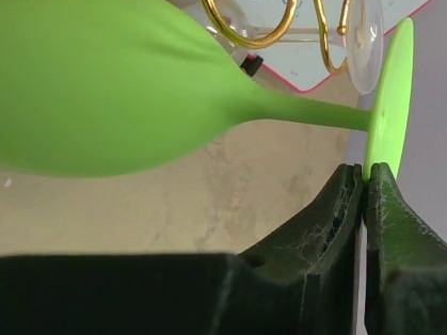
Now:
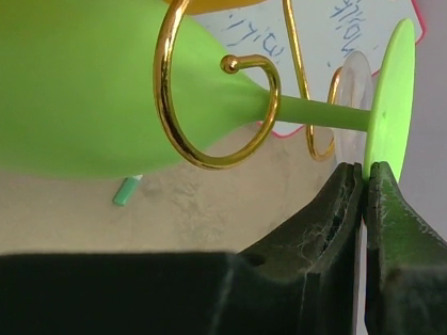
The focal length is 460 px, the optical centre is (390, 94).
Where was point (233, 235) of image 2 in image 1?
[259, 183]
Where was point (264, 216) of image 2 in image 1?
[286, 168]
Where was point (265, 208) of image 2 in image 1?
[287, 161]
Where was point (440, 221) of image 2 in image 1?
out of view
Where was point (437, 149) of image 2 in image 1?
out of view
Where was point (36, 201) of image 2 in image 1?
hidden
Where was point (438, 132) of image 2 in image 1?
out of view
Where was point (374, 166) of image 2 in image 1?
on the gripper
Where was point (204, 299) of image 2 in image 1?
on the gripper
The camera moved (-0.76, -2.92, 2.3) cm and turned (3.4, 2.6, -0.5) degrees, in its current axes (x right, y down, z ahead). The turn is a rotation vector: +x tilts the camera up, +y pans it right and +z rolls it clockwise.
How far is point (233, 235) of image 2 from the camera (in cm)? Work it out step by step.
Match in image 1: (259, 183)
Lens distortion: small
With the camera's turn undone = (259, 183) rotated by (-3.4, -2.6, 0.5) degrees = (233, 212)
Shift in y = 212 − 235 = -23 px
Pixels from centre = 212 − 94 = 118 px
Depth = (focal length × move down − pixels from centre × move ahead) / shift = (460 × (-2.92) − 118 × 2.3) / (-23) = (-1343.2 − 271.4) / (-23) = -1614.6 / (-23) = 70.2 cm
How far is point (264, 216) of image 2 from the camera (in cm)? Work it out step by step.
Match in image 1: (286, 168)
Lens distortion: small
With the camera's turn undone = (286, 168) rotated by (-3.4, -2.6, 0.5) degrees = (262, 196)
Shift in y = 196 − 216 = -20 px
Pixels from centre = 196 − 94 = 102 px
Depth = (focal length × move down − pixels from centre × move ahead) / shift = (460 × (-2.92) − 102 × 2.3) / (-20) = (-1343.2 − 234.6) / (-20) = -1577.8 / (-20) = 78.9 cm
